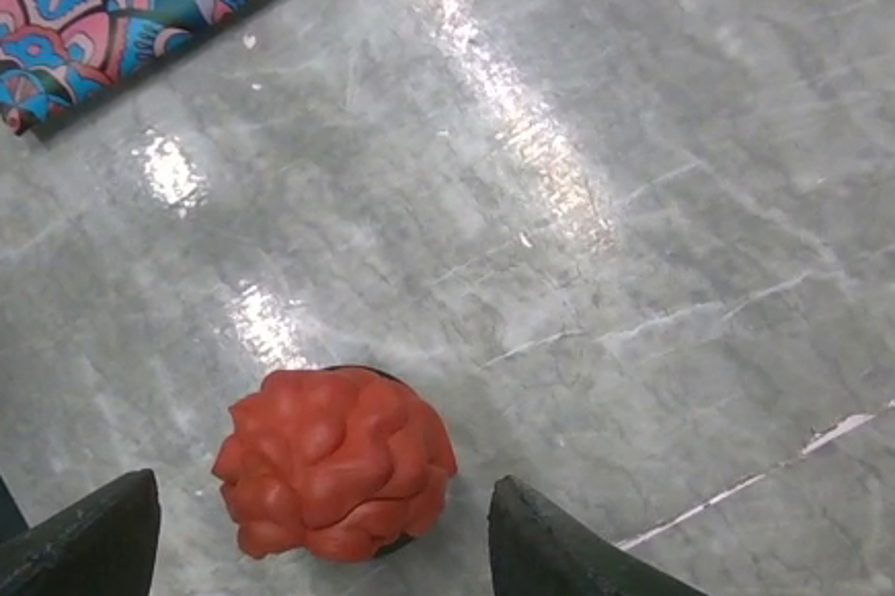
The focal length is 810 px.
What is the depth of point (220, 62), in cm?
19.9
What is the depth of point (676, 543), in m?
0.182
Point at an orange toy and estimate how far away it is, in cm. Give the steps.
Pixel: (337, 465)
Endpoints: (335, 368), (335, 560)
Size in pixels = 560 − 368 = 192 px
True size ≈ 3.4 cm
Depth = focal length × true size / size in pixels = 810 × 3.4 / 192 = 14.3 cm
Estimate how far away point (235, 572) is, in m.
0.204
